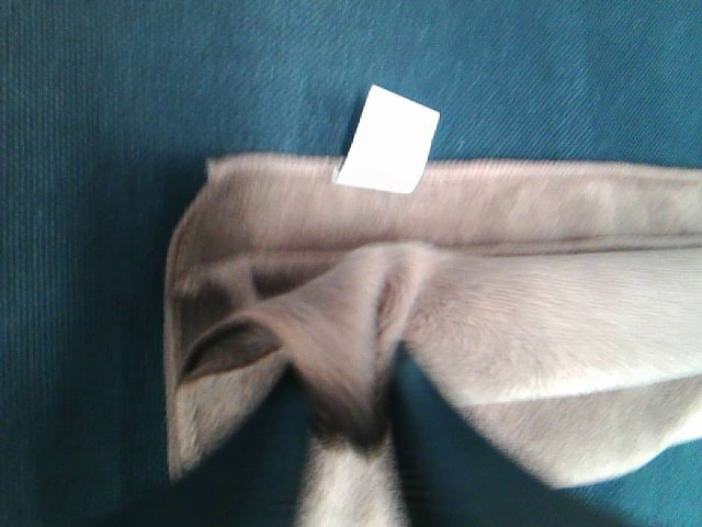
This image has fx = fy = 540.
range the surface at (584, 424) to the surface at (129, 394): 6.9 inches.
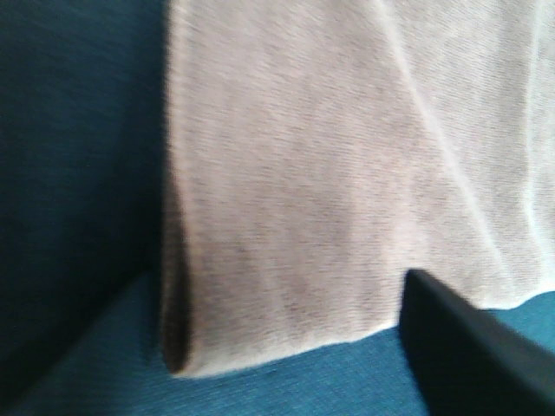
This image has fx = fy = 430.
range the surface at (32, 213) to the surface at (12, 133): 0.8 inches.
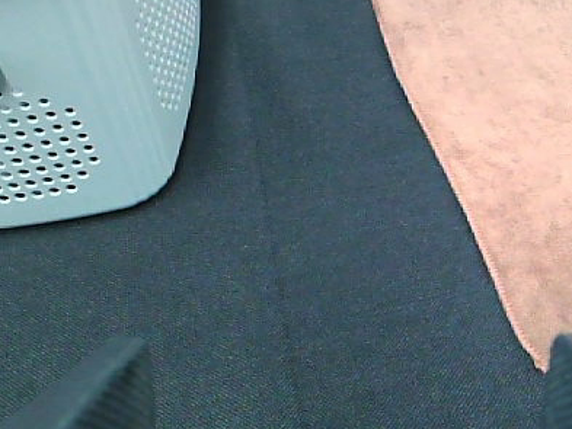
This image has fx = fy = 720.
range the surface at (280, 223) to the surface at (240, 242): 1.0 inches.
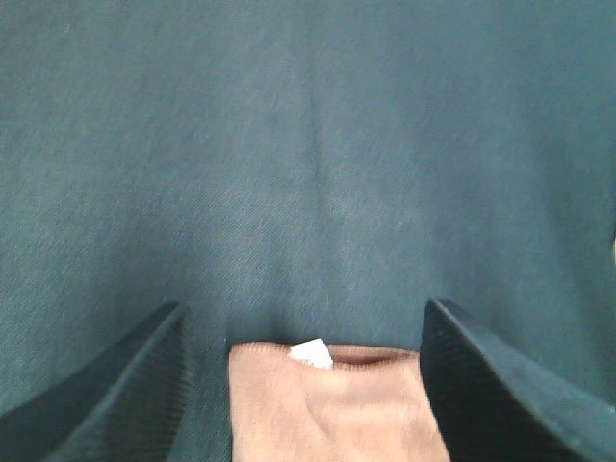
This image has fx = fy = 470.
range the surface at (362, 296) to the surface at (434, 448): 4.3 inches.
